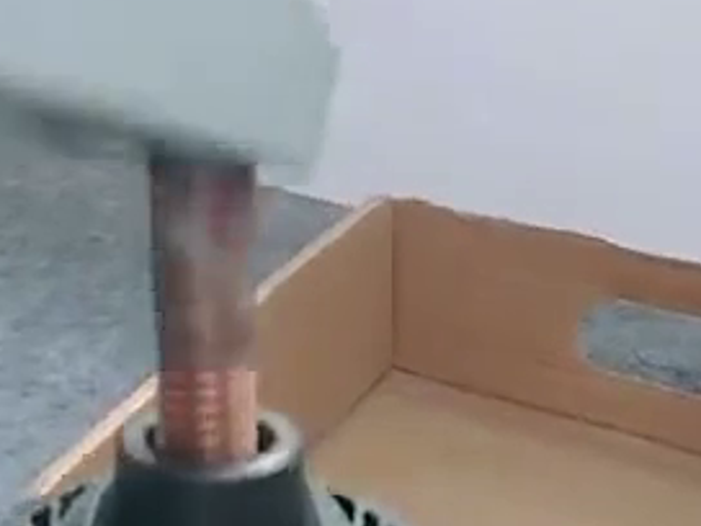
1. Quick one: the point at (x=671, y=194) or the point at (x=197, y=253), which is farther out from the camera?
The point at (x=671, y=194) is the farther one.
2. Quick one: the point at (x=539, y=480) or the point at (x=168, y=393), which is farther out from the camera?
The point at (x=539, y=480) is the farther one.
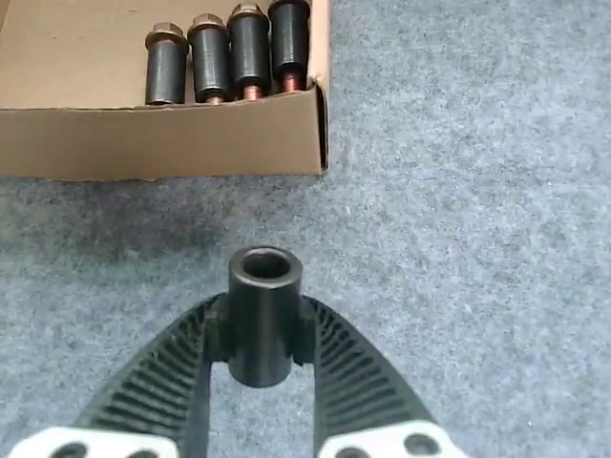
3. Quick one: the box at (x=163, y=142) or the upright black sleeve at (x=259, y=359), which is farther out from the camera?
The box is the farther one.
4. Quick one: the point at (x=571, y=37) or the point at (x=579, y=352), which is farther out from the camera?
The point at (x=571, y=37) is the farther one.
